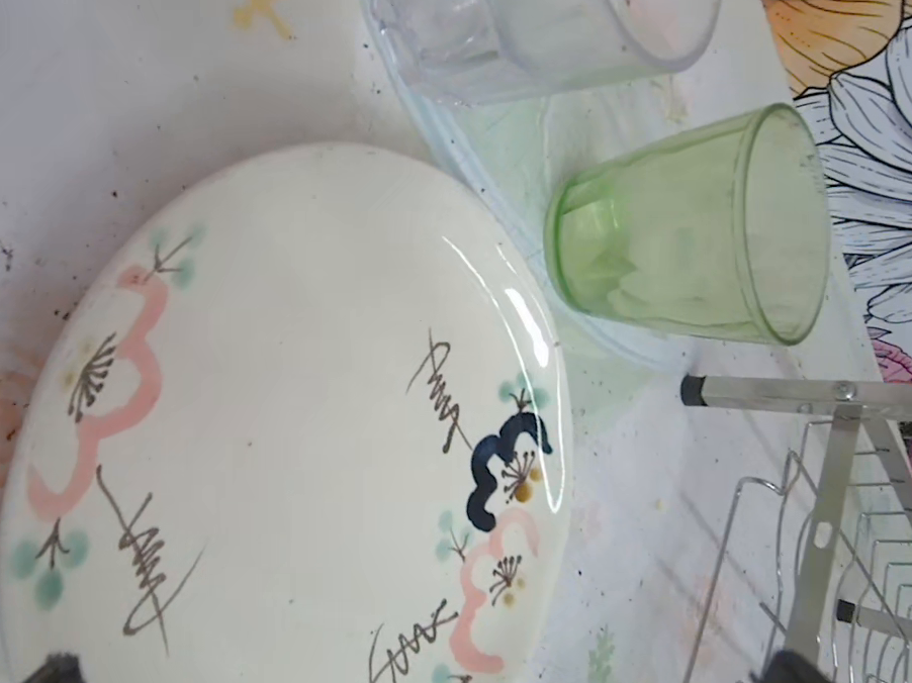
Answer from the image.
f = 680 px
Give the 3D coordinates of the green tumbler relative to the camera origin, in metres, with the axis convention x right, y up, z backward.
(0.091, 0.027, -0.240)

